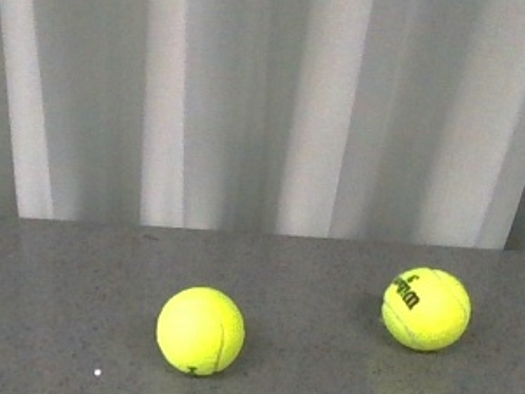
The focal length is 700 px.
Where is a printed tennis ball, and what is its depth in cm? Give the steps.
Position in the image: (427, 307)
Edges: (382, 309), (469, 309)
Apparent span = 469 − 382 = 87 px
Physical span ≈ 6.8 cm
Depth = focal length × physical span / apparent span = 700 × 6.8 / 87 = 54.7 cm
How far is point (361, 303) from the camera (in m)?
0.647
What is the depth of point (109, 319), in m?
0.607
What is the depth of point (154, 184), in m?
0.742
